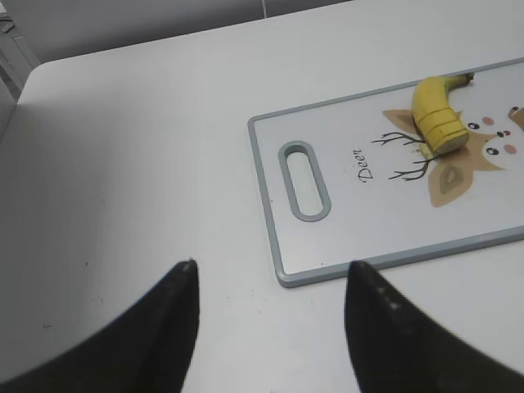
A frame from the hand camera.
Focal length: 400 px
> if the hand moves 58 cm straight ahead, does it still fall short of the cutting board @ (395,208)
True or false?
False.
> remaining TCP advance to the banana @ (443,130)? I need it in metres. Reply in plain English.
Counting only the direction the gripper points, the banana @ (443,130) is ahead of the jaw tips by 0.297 m.
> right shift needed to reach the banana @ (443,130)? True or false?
True.
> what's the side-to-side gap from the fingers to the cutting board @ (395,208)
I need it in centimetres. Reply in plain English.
The sideways correction needed to align the end effector with the cutting board @ (395,208) is 12.2 cm to the right.
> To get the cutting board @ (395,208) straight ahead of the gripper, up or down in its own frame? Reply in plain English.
In the end effector's frame, the vertical direction toward the cutting board @ (395,208) is down.
